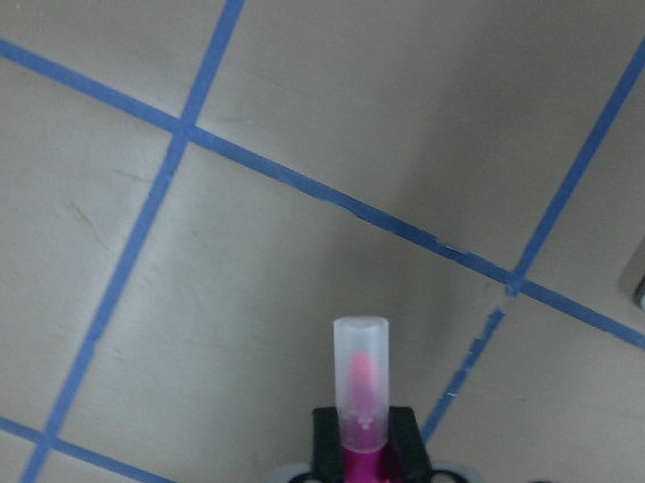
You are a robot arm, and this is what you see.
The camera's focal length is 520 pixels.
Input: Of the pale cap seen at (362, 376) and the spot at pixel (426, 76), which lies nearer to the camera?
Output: the pale cap seen at (362, 376)
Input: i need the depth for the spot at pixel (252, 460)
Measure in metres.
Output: about 0.381 m
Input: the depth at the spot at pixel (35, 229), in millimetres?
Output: about 338 mm
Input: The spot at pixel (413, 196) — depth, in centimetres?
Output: about 34.1 cm
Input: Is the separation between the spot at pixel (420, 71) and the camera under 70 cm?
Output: yes
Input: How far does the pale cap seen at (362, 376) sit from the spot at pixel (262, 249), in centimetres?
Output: about 20.7 cm
